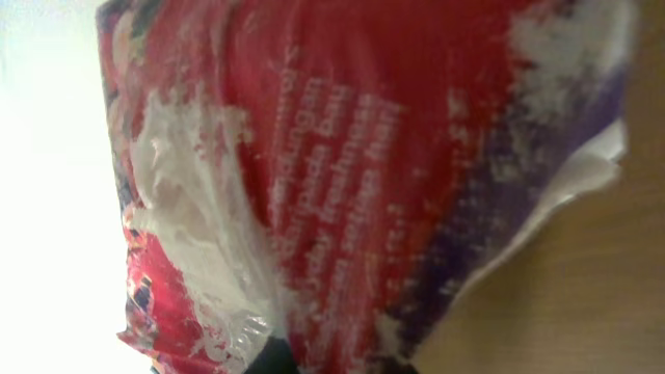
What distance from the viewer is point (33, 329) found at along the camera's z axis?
1.164 ft

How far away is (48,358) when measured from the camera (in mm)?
384
